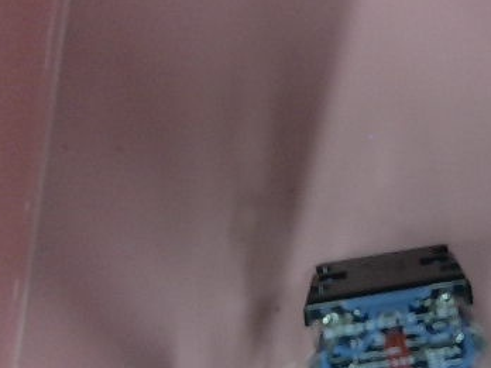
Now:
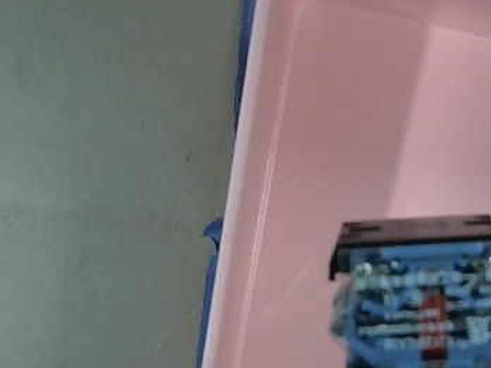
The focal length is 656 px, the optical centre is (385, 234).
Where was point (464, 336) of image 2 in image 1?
moved
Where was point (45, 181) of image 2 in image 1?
out of view
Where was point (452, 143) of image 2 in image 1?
[435, 84]
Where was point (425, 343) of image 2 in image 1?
moved
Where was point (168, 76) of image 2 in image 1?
out of view
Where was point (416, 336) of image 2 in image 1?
moved
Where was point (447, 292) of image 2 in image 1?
moved
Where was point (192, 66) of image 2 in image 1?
out of view
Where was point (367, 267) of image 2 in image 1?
moved
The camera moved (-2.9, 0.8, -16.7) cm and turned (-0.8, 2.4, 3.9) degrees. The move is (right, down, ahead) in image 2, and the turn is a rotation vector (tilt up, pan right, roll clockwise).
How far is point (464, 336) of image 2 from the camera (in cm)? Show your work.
In image 1: it moved, so can't triangulate
Estimated depth ≈ 11.3 cm
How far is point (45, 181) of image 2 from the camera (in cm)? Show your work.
In image 1: out of view, so can't triangulate
Estimated depth ≈ 29.9 cm
